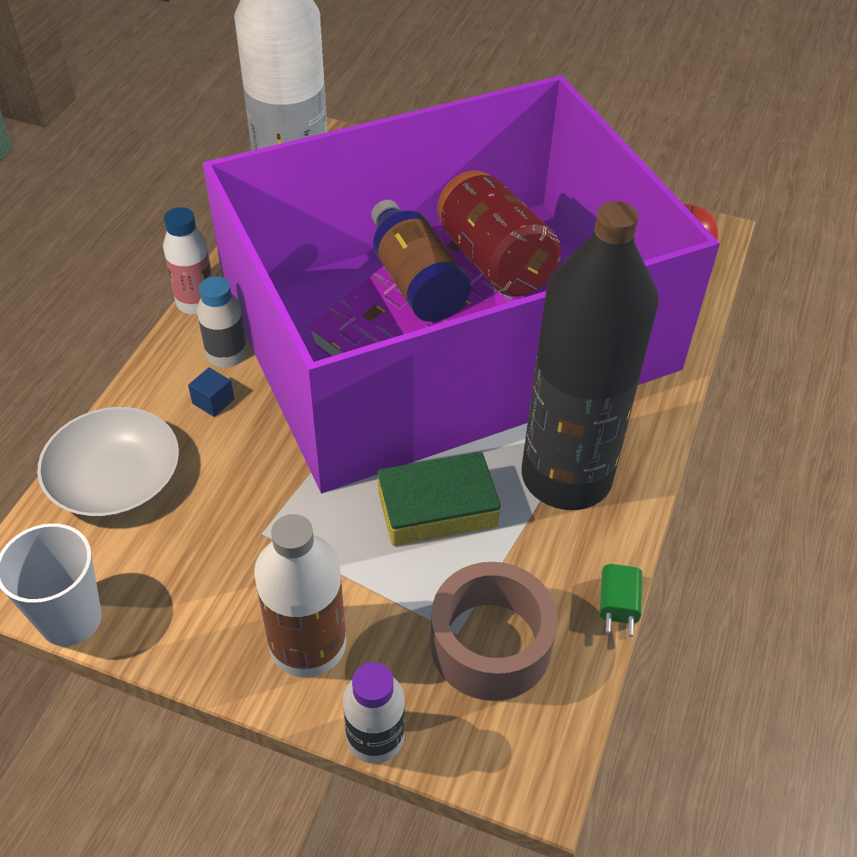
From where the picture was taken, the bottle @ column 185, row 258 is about 1085 millimeters away.
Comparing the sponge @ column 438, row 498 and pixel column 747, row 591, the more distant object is pixel column 747, row 591.
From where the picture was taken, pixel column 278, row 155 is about 1061 millimeters away.
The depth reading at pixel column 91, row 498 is 983 millimeters.
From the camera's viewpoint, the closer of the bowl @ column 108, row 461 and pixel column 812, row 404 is the bowl @ column 108, row 461.
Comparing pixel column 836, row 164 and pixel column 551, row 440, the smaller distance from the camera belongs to pixel column 551, row 440.
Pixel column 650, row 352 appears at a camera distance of 1057 millimeters.
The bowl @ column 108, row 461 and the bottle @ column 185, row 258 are 225 millimeters apart.
